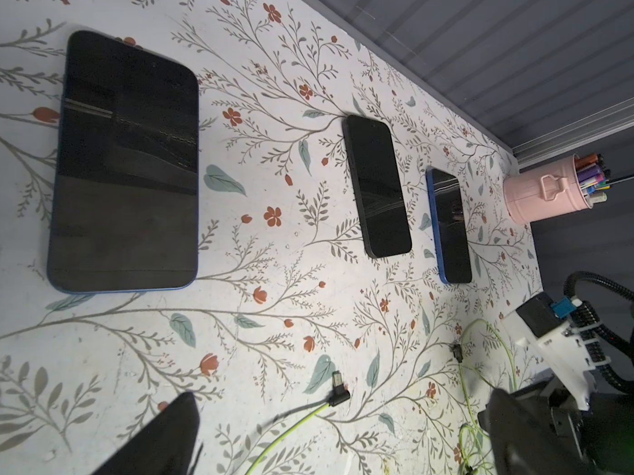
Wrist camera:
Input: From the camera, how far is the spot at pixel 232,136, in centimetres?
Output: 24.7cm
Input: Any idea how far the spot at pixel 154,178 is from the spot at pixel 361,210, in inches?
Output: 7.3in
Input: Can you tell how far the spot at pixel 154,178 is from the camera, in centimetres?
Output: 20.3cm
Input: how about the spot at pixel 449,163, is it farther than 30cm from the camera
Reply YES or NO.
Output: YES
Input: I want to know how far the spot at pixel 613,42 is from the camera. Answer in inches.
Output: 16.4in
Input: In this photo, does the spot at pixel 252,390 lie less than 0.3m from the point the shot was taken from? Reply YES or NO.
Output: YES
